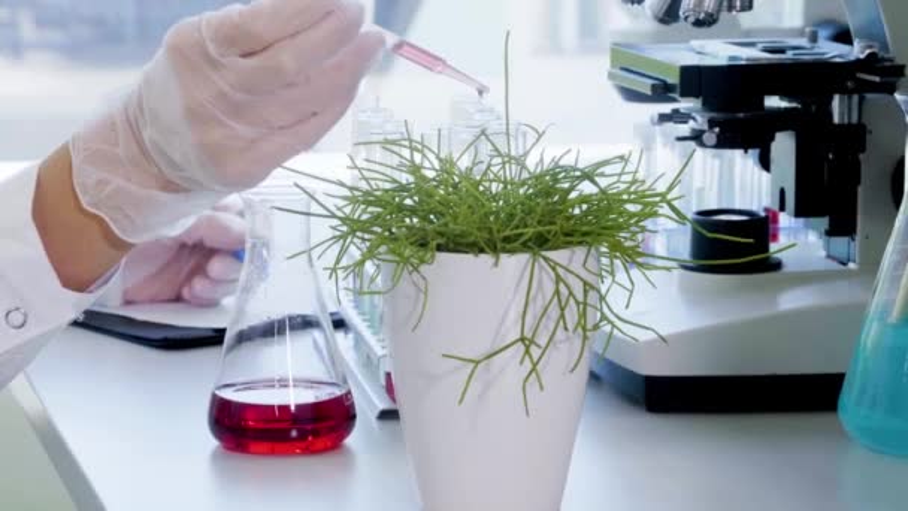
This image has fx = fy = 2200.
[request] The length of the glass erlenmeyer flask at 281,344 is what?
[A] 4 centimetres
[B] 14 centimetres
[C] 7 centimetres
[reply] [B] 14 centimetres
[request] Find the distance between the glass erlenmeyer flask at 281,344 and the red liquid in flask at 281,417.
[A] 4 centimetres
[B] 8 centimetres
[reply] [A] 4 centimetres
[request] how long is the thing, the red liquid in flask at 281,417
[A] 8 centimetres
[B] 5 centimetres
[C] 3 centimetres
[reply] [A] 8 centimetres
